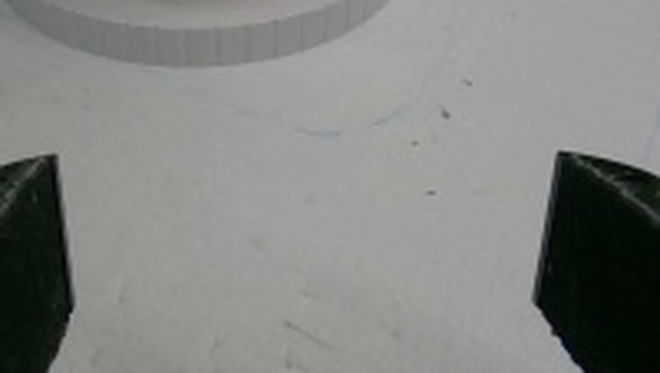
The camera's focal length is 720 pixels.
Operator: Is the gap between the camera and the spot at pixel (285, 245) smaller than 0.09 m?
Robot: no
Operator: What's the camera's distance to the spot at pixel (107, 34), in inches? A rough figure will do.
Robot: It's 9 in away.
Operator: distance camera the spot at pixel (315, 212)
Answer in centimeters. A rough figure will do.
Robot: The depth is 21 cm.
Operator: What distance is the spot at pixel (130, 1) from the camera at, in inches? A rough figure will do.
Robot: About 10 in.
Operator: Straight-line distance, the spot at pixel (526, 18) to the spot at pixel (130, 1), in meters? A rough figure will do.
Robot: Close to 0.15 m.
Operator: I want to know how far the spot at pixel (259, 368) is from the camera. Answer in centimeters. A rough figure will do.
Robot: Estimated at 17 cm.
